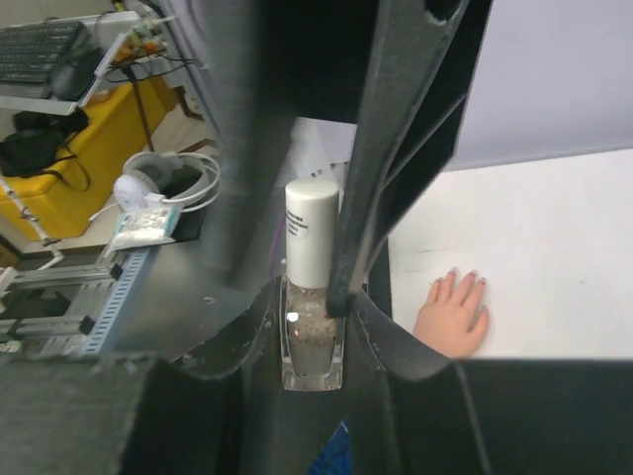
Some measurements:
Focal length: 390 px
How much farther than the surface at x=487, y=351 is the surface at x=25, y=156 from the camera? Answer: Estimated 162.0 cm.
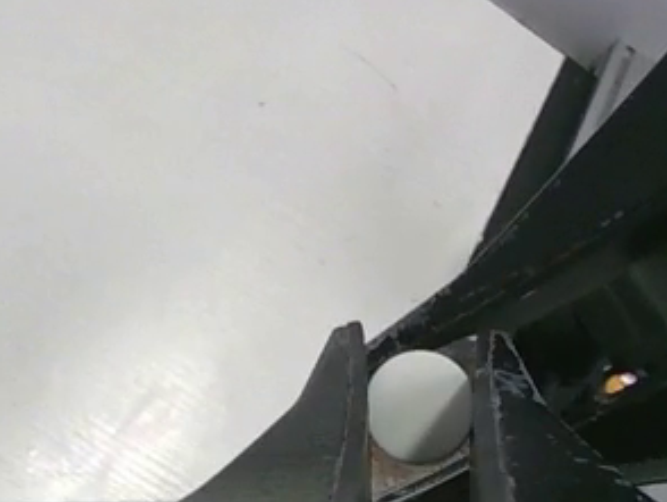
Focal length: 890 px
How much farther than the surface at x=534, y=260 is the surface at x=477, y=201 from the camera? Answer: Estimated 50.5 cm.
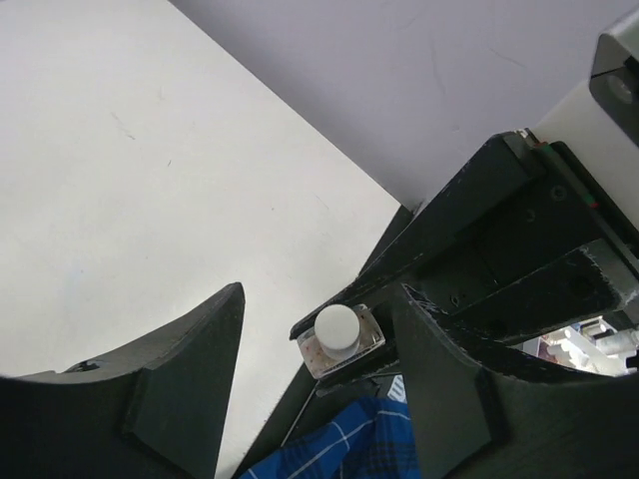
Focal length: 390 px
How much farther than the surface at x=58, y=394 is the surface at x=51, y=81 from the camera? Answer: Estimated 51.8 cm.
